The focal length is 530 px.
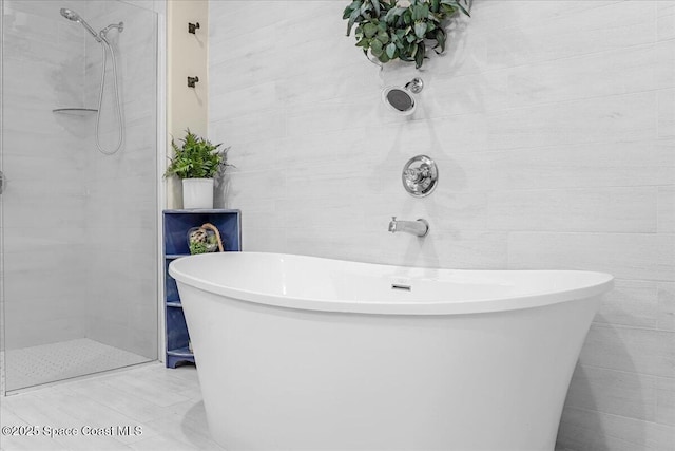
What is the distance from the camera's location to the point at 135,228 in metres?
2.95

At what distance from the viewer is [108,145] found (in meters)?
2.81

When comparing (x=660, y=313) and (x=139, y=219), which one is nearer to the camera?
(x=660, y=313)

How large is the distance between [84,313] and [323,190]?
4.51 ft

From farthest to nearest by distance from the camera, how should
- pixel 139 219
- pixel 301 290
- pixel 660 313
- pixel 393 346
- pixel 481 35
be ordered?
pixel 139 219 → pixel 301 290 → pixel 481 35 → pixel 660 313 → pixel 393 346

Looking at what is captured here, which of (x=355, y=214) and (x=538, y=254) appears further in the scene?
(x=355, y=214)

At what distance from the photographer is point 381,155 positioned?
2.46 m

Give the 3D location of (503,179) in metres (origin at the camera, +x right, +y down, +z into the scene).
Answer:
(0.65, -0.18, 2.08)

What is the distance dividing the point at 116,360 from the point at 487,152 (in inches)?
85.9

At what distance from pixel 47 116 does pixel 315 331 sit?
193cm

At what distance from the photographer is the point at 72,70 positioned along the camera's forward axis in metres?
2.68

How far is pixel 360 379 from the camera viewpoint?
57.8 inches

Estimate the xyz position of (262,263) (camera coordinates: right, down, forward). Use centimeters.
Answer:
(-37, 19, 263)

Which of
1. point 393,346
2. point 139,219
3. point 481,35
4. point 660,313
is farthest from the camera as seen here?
point 139,219

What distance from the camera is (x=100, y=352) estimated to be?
2.78 meters

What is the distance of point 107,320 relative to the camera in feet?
9.20

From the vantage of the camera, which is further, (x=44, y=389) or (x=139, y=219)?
(x=139, y=219)

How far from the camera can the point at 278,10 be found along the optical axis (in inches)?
114

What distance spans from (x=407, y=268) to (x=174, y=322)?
56.6 inches

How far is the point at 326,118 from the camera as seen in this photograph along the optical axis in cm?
267

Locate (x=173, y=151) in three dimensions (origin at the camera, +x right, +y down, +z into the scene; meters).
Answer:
(-0.95, -0.43, 3.06)

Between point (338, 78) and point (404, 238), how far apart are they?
2.86 ft

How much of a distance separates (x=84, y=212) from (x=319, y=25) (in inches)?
60.3
